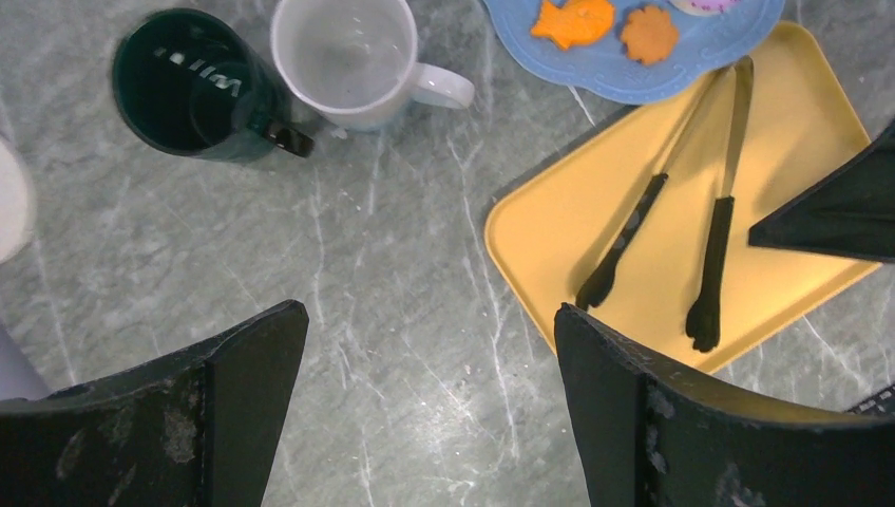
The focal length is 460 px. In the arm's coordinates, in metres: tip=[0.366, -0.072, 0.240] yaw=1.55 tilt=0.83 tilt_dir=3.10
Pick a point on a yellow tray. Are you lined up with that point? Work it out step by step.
Yellow tray: at (554, 224)
Going straight down, the gripper lands at: (432, 260)
Error right in the picture ≈ 0.100 m
Error up in the picture ≈ 0.032 m
Picture right, in the arm's axes = (cos(yaw), sin(yaw)) = (cos(1.55), sin(1.55)) = (0.021, 1.000)
Picture up, in the arm's axes = (-sin(yaw), cos(yaw)) = (-1.000, 0.021)
Move = error right × picture right + error up × picture up = 0.100 × (0.021, 1.000) + 0.032 × (-1.000, 0.021) = (-0.030, 0.101) m
Goal = tip + move = (0.366, -0.072) + (-0.030, 0.101) = (0.336, 0.029) m
Distance to move = √((-0.030)² + 0.101²) = 0.105 m
Lined up (within 0.02 m)? 0.105 ≥ 0.02, so no
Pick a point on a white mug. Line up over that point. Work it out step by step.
White mug: at (343, 41)
Going straight down, the gripper lands at: (432, 260)
Error right in the picture ≈ -0.070 m
Error up in the picture ≈ 0.168 m
Picture right, in the arm's axes = (cos(yaw), sin(yaw)) = (cos(1.55), sin(1.55)) = (0.021, 1.000)
Picture up, in the arm's axes = (-sin(yaw), cos(yaw)) = (-1.000, 0.021)
Move = error right × picture right + error up × picture up = -0.070 × (0.021, 1.000) + 0.168 × (-1.000, 0.021) = (-0.169, -0.066) m
Goal = tip + move = (0.366, -0.072) + (-0.169, -0.066) = (0.197, -0.138) m
Distance to move = √((-0.169)² + (-0.066)²) = 0.181 m
Lined up to begin with (within 0.02 m)? 0.181 ≥ 0.02, so no
